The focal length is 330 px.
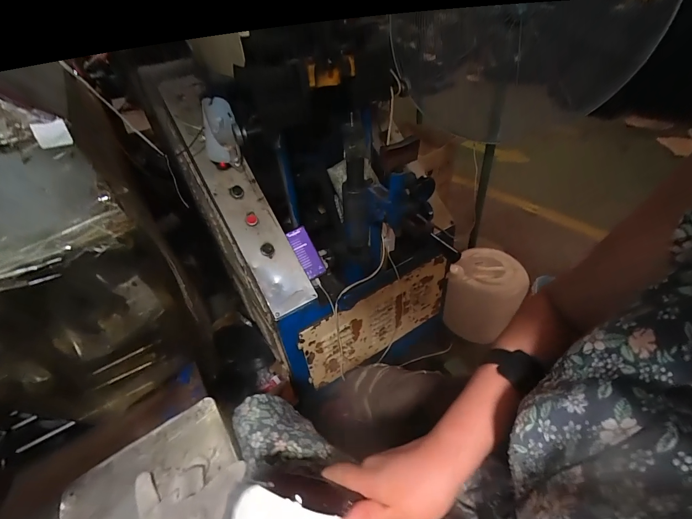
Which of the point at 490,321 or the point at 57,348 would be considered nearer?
the point at 57,348

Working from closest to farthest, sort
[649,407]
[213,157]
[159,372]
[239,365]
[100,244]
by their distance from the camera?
[649,407]
[100,244]
[159,372]
[213,157]
[239,365]

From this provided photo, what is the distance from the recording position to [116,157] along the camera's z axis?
1316 millimetres

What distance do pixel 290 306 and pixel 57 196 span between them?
541 millimetres

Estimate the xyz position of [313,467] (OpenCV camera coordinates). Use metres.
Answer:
(-0.040, 0.259, 0.411)

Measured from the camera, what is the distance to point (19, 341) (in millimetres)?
482

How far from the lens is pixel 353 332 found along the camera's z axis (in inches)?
40.78

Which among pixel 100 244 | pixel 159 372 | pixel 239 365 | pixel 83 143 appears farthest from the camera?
pixel 83 143

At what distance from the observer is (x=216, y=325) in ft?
3.685

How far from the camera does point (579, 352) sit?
245 mm

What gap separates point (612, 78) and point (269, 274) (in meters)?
1.181

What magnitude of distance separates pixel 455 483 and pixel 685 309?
0.218m

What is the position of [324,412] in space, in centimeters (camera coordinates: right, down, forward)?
(-7.0, 49.9, 107.7)

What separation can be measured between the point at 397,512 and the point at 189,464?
337 millimetres

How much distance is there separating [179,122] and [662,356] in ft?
3.270

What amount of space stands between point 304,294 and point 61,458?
21.79 inches

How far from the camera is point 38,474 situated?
573 millimetres

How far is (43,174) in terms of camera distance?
378 millimetres

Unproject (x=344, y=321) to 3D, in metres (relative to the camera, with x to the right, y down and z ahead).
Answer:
(-0.004, 0.183, 0.982)

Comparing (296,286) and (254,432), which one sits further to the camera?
(296,286)

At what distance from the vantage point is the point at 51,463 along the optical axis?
583 millimetres

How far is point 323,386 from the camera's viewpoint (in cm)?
110.8

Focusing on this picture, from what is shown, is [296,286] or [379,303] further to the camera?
[379,303]
